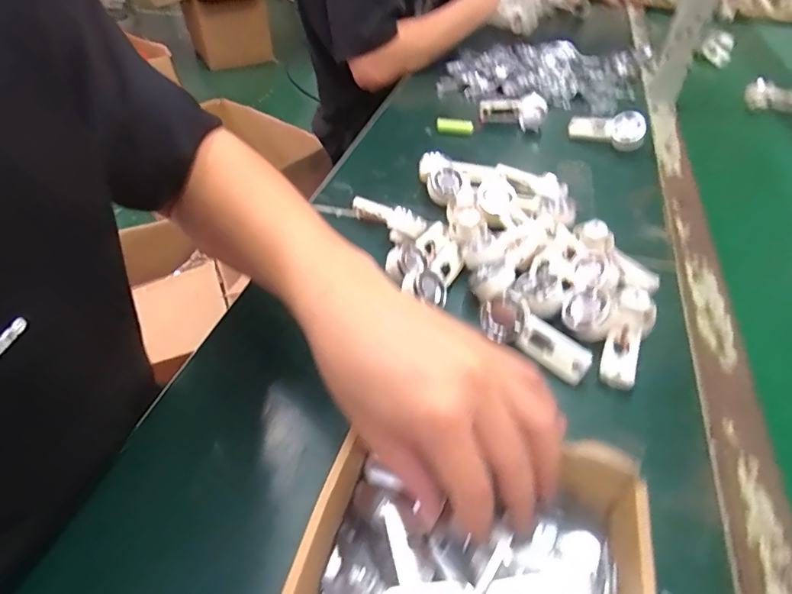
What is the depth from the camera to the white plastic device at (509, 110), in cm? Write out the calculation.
Edge pixels: (478, 107), (547, 112)
Real span parallel to the image plane ≈ 10.0 cm
Span in the image = sqrt((547 - 478)^2 + (112 - 107)^2) = 69 px
Focal length ≈ 470 px
Depth = focal length * real span / span in the image = 470 * 10.0 / 69 = 68.1 cm
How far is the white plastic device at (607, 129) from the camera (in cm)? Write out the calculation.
Edge pixels: (567, 131), (646, 131)
Real span parallel to the image plane ≈ 10.6 cm
Span in the image = 646 - 567 = 79 px
Depth = focal length * real span / span in the image = 470 * 10.6 / 79 = 63.1 cm
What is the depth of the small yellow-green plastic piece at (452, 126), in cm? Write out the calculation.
Edge pixels: (435, 125), (474, 128)
Real span parallel to the image plane ≈ 5.4 cm
Span in the image = sqrt((474 - 435)^2 + (128 - 125)^2) = 39 px
Depth = focal length * real span / span in the image = 470 * 5.4 / 39 = 65.1 cm
